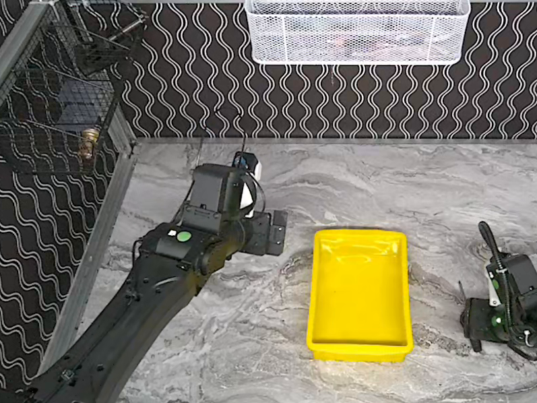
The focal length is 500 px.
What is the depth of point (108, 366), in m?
0.453
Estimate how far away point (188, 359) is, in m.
0.896
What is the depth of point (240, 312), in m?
0.953
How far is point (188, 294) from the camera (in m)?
0.553
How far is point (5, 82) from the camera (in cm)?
76.6
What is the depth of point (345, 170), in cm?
117.5
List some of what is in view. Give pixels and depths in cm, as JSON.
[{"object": "yellow plastic bin", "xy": [360, 308], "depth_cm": 95.7}]
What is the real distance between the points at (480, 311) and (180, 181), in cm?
71.3
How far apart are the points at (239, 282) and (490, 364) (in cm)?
49.2
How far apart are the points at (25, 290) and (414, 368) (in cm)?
69.6
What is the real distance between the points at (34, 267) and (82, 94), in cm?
32.6
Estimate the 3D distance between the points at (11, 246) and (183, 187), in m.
0.376
